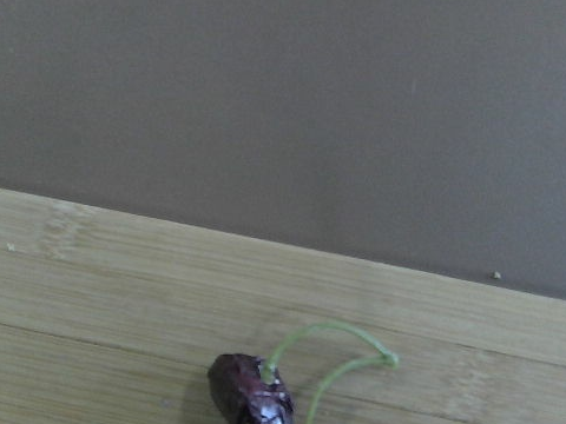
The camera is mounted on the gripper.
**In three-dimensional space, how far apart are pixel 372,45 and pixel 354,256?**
About 3.1 in

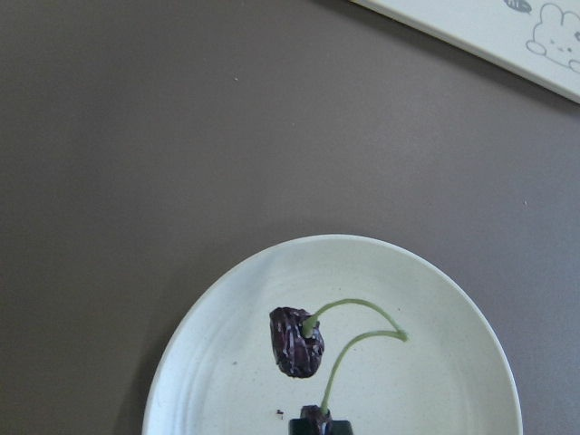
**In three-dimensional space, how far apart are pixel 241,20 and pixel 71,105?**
About 5.1 in

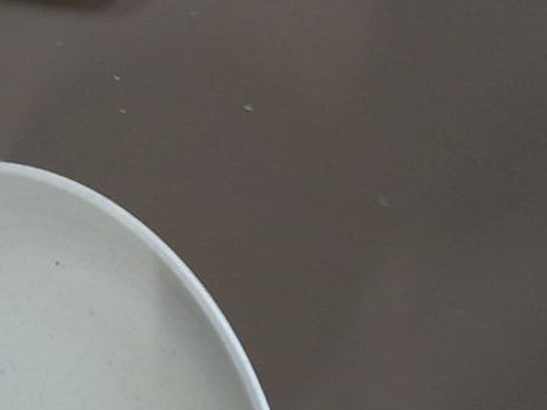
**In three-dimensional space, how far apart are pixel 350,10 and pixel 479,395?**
About 6.8 in

